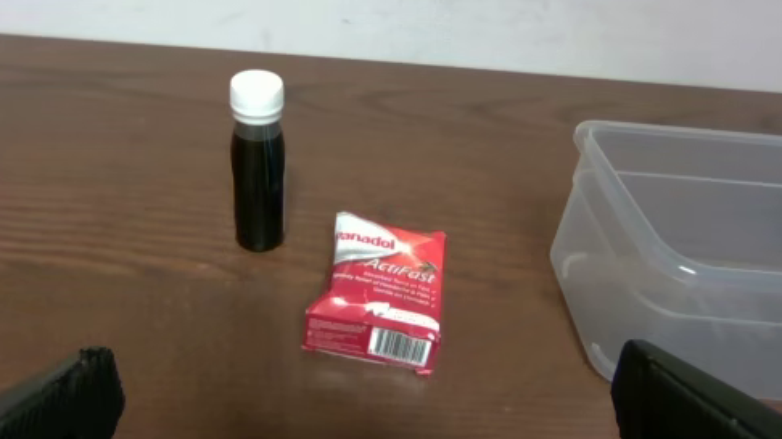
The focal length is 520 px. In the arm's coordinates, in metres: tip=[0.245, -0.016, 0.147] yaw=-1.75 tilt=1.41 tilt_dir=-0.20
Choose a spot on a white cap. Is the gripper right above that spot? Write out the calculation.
White cap: pixel (256, 86)
Going straight down, the gripper lands: below the image
Offset right in the image ≈ -0.048 m
Offset up in the image ≈ 0.210 m
Image right, in the arm's axes = (cos(yaw), sin(yaw)) = (cos(-1.75), sin(-1.75)) = (-0.178, -0.984)
Image up, in the arm's axes = (-sin(yaw), cos(yaw)) = (0.984, -0.178)
Move = offset right × image right + offset up × image up = -0.048 × (-0.178, -0.984) + 0.210 × (0.984, -0.178) = (0.215, 0.010) m
Goal = tip + move = (0.245, -0.016) + (0.215, 0.010) = (0.460, -0.006) m
Length of the move = √(0.215² + 0.010²) = 0.215 m
Lined up (within 0.02 m)? 0.215 ≥ 0.02, so no
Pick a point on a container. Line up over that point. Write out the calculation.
Container: pixel (710, 248)
Going straight down, the gripper lands: below the image
Offset right in the image ≈ 0.273 m
Offset up in the image ≈ 0.218 m
Image right, in the arm's axes = (cos(yaw), sin(yaw)) = (cos(-1.75), sin(-1.75)) = (-0.178, -0.984)
Image up, in the arm's axes = (-sin(yaw), cos(yaw)) = (0.984, -0.178)
Move = offset right × image right + offset up × image up = 0.273 × (-0.178, -0.984) + 0.218 × (0.984, -0.178) = (0.166, -0.307) m
Goal = tip + move = (0.245, -0.016) + (0.166, -0.307) = (0.411, -0.323) m
Length of the move = √(0.166² + (-0.307)²) = 0.349 m
Already lined up (within 0.02 m)? 0.349 ≥ 0.02, so no
